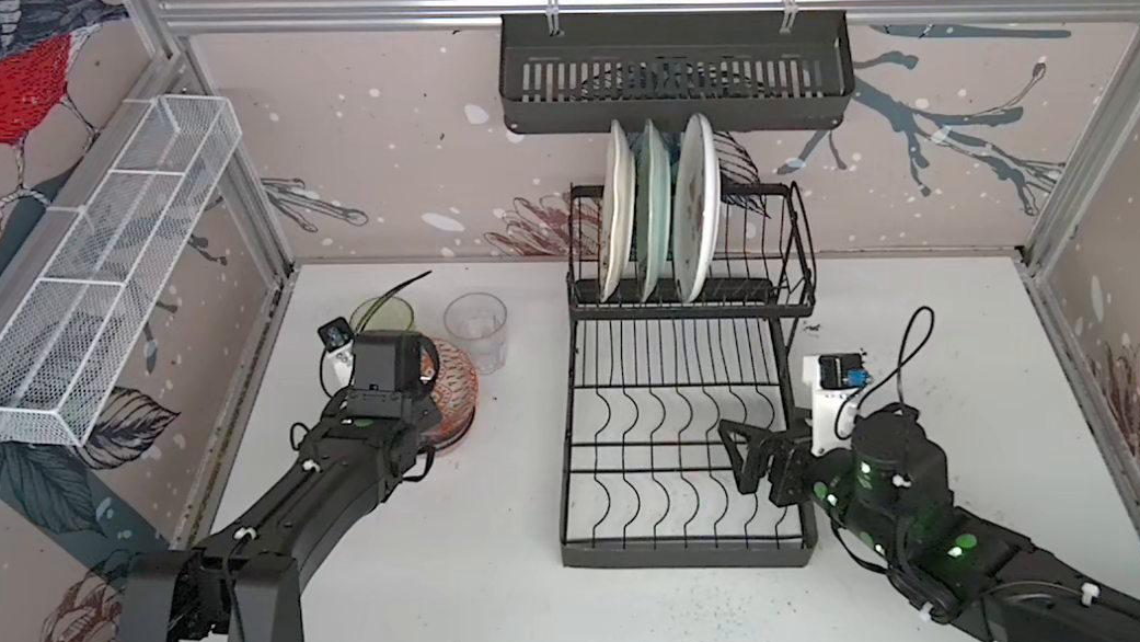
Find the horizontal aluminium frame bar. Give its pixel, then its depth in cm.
(176, 9), 94.4 cm
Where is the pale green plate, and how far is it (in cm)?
(653, 183), 78.0 cm
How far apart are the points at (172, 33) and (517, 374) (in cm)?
59.4
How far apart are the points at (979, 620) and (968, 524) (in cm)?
8.0
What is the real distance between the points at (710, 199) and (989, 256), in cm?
68.1
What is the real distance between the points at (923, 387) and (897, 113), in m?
0.38
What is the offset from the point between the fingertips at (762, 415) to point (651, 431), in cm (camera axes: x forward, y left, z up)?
19.1, 10.7, -4.1
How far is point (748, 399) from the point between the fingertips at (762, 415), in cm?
22.3
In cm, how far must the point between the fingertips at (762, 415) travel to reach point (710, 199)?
22.7
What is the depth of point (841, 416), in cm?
68.6
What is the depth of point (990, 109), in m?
1.09
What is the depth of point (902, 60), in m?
1.03
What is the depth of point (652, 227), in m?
0.78
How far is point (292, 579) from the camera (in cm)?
46.5
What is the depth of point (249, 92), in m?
1.06
